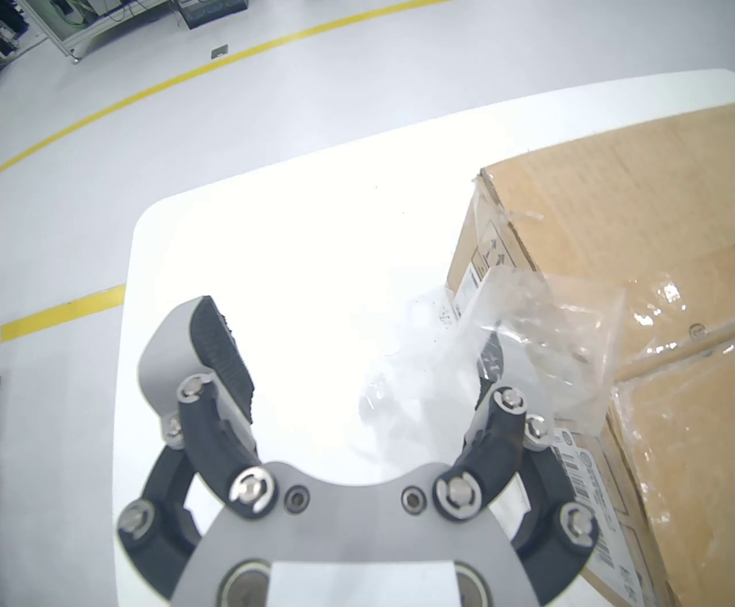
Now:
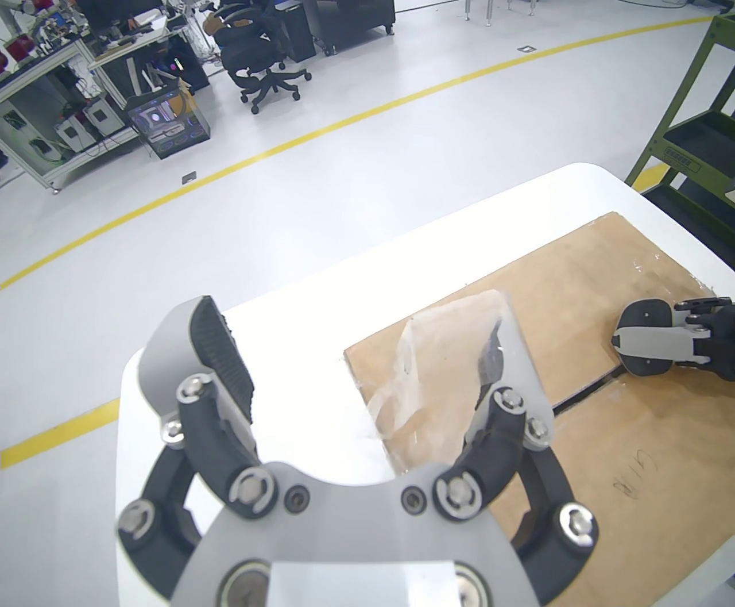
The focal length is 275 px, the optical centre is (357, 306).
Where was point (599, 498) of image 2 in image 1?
out of view
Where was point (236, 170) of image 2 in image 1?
[274, 47]
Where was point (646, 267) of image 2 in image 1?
out of view
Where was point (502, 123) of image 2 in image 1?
[600, 41]
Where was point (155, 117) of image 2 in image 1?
out of view
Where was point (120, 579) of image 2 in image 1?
[116, 450]
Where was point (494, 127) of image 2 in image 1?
[590, 42]
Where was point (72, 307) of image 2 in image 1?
[88, 184]
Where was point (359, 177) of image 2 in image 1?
[420, 72]
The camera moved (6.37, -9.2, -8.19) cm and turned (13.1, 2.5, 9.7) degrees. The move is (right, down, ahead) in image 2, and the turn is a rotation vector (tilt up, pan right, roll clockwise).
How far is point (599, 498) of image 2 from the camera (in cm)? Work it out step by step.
Match in image 1: out of view, so can't triangulate
Depth ≈ 16.1 cm
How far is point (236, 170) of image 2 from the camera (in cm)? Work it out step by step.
Match in image 1: (274, 47)
Lens distortion: too large to triangulate
Depth ≈ 188.8 cm
